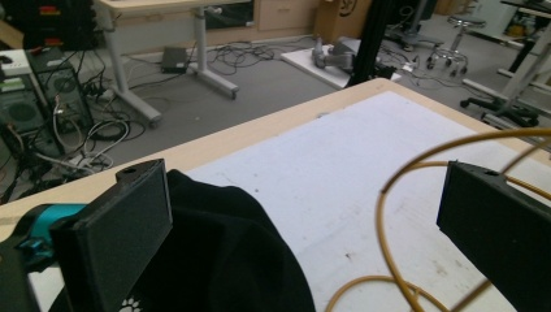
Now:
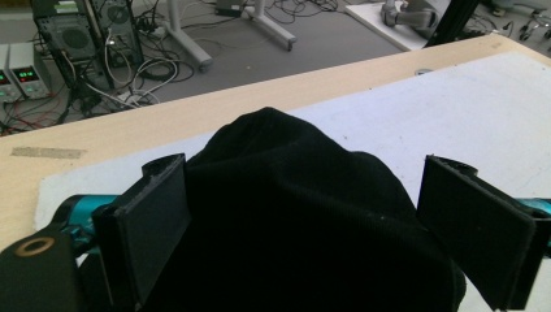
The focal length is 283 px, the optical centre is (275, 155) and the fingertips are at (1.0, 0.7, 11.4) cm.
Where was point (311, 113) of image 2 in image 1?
[231, 160]
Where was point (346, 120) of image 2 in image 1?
[256, 161]
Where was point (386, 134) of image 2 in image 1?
[286, 168]
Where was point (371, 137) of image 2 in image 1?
[274, 171]
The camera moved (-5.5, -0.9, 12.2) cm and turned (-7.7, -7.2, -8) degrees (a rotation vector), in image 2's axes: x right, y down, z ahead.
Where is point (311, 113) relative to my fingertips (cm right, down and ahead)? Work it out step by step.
In image 1: (231, 160)
Lens distortion: small
Corrected for the turn = (231, 160) rotated by (7.7, 7.2, 8) degrees = (269, 118)
Shift in x = 269 - 311 = -42 px
Pixels from centre = 269 - 275 = -6 px
Depth = (focal length * move right - pixels from centre * move ahead) / shift = (283 * (-5.5) - (-6) * 12.2) / (-42) = (-1556.5 - (-73.2)) / (-42) = -1483.3 / (-42) = 35.3 cm
Right of the camera = (x - centre x) * depth / focal length = (311 - 275) * 35.3 / 283 = 4.5 cm
Down from the camera = (y - centre y) * depth / focal length = (113 - 155) * 35.3 / 283 = -5.2 cm
Offset = (right, down, depth) - fingertips = (4.5, -5.2, 35.3) - (1.0, 0.7, 11.4) = (3.5, -5.9, 23.9) cm
Between the fingers? no
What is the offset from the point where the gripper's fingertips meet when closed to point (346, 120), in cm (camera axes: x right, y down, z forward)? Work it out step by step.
In image 1: (256, 161)
Lens distortion: small
Corrected for the turn = (256, 161) rotated by (7.7, 7.2, 8) degrees = (294, 123)
Shift in x = 294 - 346 = -52 px
Pixels from centre = 294 - 275 = 19 px
Depth = (focal length * move right - pixels from centre * move ahead) / shift = (283 * (-5.5) - 19 * 12.2) / (-52) = (-1556.5 - 231.8) / (-52) = -1788.3 / (-52) = 34.4 cm
Right of the camera = (x - centre x) * depth / focal length = (346 - 275) * 34.4 / 283 = 8.6 cm
Down from the camera = (y - centre y) * depth / focal length = (120 - 155) * 34.4 / 283 = -4.3 cm
Offset = (right, down, depth) - fingertips = (8.6, -4.3, 34.4) - (1.0, 0.7, 11.4) = (7.6, -5.0, 23.0) cm
Between the fingers? no
